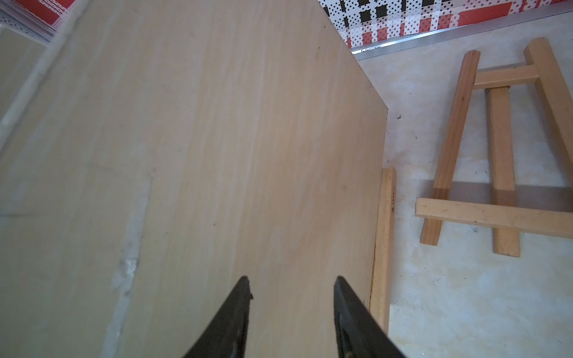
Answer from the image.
Seen from the wrist camera, the small easel located at x=510, y=219 is offset from the fingertips by 23.8cm to the right.
In the wrist camera view, aligning the jaws with the plywood board located at x=194, y=151 takes a move of 5.1cm to the left and 5.2cm up.
To be level with the small easel located at x=510, y=219, the gripper must still advance 11.3cm.
